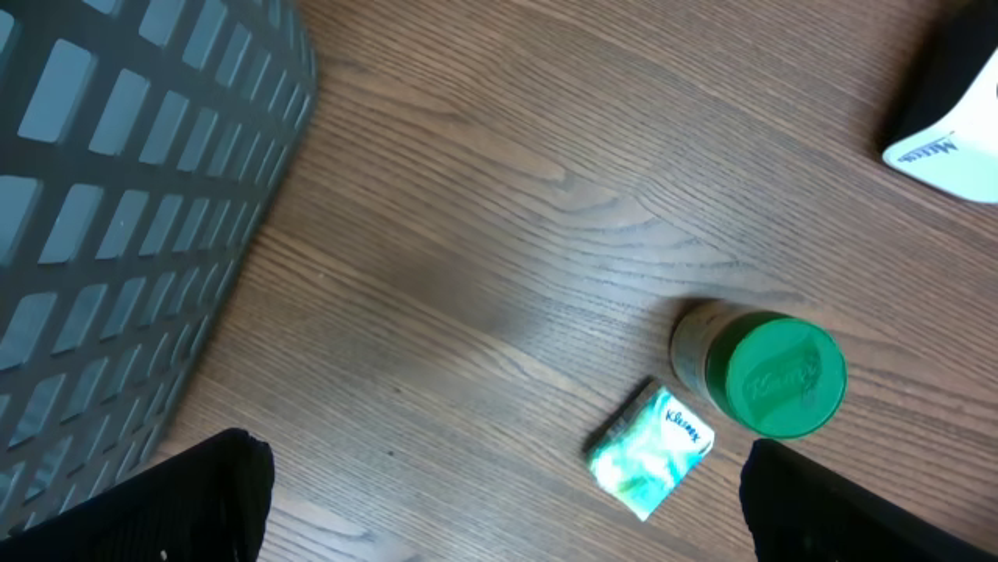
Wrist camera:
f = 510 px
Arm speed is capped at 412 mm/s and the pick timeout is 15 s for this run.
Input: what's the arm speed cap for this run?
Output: 412 mm/s
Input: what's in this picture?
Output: A wrist camera view of a wood-grain surface with a grey slatted basket, a green-lidded container, a small Kleenex pack and a partly visible black and white item, with dark gripper fingers at the bottom.
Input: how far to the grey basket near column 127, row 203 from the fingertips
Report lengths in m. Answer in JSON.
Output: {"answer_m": 0.160}
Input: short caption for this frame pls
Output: Basket and small items on wooden table
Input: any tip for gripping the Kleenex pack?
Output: Grip gently, avoid crushing it
